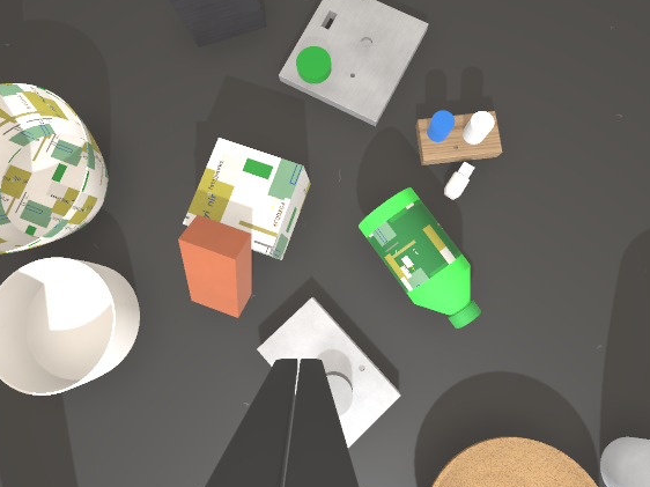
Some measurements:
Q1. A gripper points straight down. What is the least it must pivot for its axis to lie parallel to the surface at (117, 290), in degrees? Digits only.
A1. 2

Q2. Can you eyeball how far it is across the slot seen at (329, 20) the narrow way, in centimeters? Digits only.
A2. 1.1

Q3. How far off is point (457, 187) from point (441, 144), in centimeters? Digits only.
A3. 5.1

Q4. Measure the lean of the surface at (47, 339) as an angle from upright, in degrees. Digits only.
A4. 90

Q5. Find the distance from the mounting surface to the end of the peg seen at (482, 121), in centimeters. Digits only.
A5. 3.2

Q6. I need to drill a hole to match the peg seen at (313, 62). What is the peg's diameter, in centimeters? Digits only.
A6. 3.9

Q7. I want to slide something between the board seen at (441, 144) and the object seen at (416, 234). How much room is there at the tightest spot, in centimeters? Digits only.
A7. 4.1

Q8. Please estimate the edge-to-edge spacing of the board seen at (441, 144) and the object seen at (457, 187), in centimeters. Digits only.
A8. 0.5

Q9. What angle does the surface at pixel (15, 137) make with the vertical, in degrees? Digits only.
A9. 22

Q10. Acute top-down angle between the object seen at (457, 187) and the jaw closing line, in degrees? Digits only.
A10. 57

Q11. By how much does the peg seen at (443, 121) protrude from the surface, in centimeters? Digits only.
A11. 2.8

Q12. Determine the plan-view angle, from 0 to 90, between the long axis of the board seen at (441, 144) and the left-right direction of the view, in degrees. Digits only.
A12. 6

